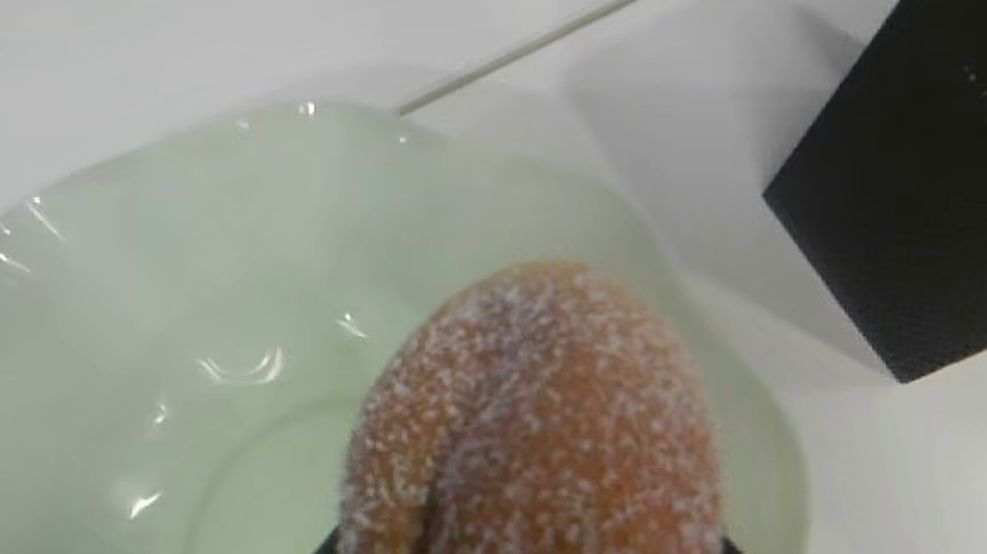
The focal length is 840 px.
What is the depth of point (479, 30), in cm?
27.5
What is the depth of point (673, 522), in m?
0.091
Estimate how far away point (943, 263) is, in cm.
20.4
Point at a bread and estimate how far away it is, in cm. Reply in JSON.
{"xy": [531, 539], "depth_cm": 8.9}
